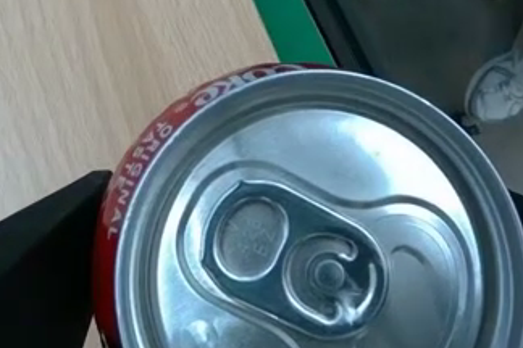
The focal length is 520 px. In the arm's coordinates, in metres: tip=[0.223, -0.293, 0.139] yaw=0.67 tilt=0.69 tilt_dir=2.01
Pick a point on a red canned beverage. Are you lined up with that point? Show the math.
Red canned beverage: pixel (315, 236)
Where the gripper would land if lowered vertically: (279, 196)
Error right in the picture ≈ -0.002 m
Error up in the picture ≈ -0.010 m
Picture right, in the arm's axes = (cos(yaw), sin(yaw)) = (cos(0.67), sin(0.67)) = (0.784, 0.621)
Picture up, in the arm's axes = (-sin(yaw), cos(yaw)) = (-0.621, 0.784)
Move = error right · picture right + error up · picture up = -0.002 · (0.784, 0.621) + (-0.010) · (-0.621, 0.784) = (0.005, -0.009) m
Target = tip + move = (0.223, -0.293) + (0.005, -0.009) = (0.228, -0.302) m
Length of the move = √(0.005² + (-0.009)²) = 0.010 m
Lined up (within 0.02 m)? 0.010 < 0.02, so yes
